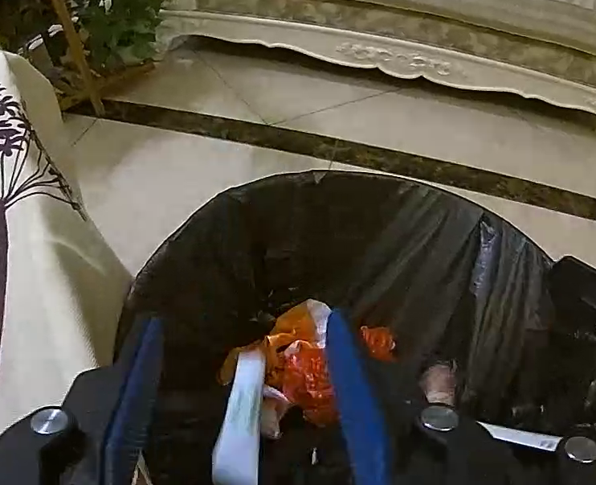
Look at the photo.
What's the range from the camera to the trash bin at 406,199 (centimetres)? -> About 34 cm
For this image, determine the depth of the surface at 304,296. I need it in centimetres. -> About 37 cm
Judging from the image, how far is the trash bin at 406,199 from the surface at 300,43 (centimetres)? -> About 121 cm
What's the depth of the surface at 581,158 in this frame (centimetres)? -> About 133 cm
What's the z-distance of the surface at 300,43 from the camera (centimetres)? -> About 141 cm
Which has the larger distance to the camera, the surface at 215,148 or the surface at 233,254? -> The surface at 215,148
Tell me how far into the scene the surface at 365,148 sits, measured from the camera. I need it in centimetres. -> About 127 cm
